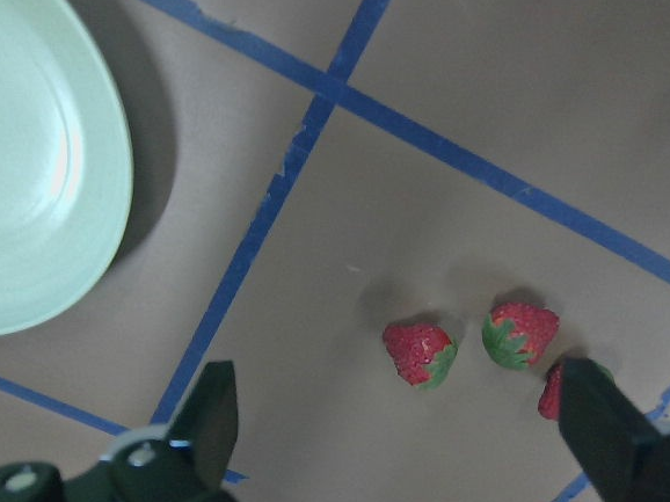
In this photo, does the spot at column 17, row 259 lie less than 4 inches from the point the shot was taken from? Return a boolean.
False
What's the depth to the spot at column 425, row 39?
8.7 inches.
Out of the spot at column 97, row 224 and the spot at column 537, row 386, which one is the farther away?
The spot at column 537, row 386.
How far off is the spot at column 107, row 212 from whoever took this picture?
9.6 inches.
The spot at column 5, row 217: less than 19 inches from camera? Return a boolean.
True
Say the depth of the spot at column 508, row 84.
8.9 inches.
